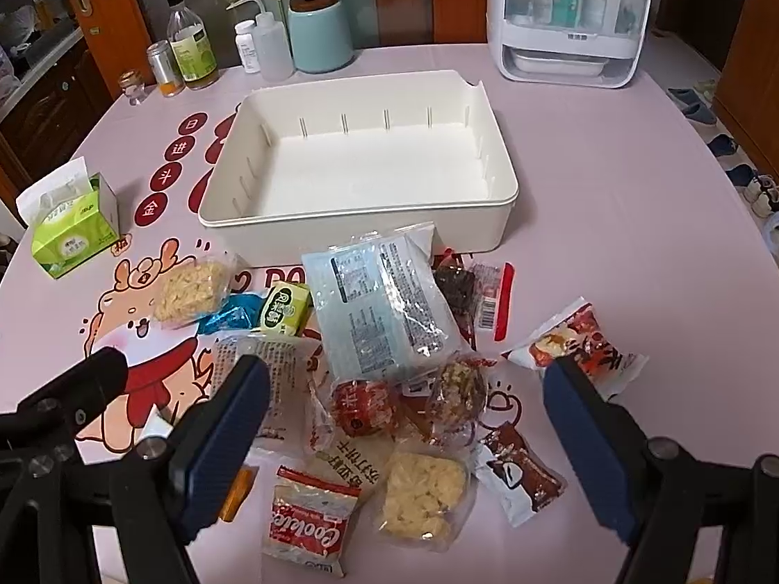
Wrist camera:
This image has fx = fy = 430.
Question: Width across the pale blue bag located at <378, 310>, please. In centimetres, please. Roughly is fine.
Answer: 11 centimetres

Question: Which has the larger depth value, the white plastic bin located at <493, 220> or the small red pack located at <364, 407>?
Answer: The white plastic bin

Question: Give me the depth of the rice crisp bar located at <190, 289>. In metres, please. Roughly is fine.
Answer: 0.39 metres

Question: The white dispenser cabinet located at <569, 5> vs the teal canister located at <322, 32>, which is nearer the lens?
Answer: The white dispenser cabinet

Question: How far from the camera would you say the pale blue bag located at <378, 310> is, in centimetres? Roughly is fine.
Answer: 37 centimetres

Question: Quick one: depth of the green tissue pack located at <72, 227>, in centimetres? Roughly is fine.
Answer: 43 centimetres

